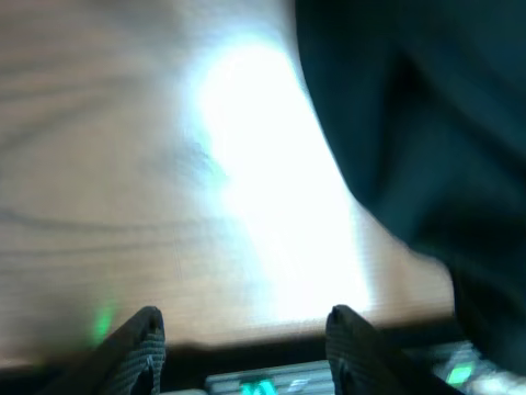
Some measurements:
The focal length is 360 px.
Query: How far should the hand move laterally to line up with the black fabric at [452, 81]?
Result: My estimate is 7.7 cm right.
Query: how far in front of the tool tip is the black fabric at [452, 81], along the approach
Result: 6.6 cm along the approach axis.
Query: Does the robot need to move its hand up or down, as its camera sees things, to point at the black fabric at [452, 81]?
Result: Move the hand up.
